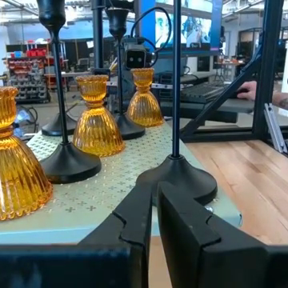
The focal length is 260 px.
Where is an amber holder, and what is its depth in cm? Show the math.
Position in the image: (3, 156)
Edge pixels: (1, 87), (8, 219)
Size in pixels = sqrt((8 - 1)^2 + (219 - 87)^2) = 132 px
True size: about 10.8 cm
Depth = focal length * true size / size in pixels = 260 * 10.8 / 132 = 21.3 cm
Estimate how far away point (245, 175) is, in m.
0.439
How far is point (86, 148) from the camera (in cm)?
34.6
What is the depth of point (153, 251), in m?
0.296
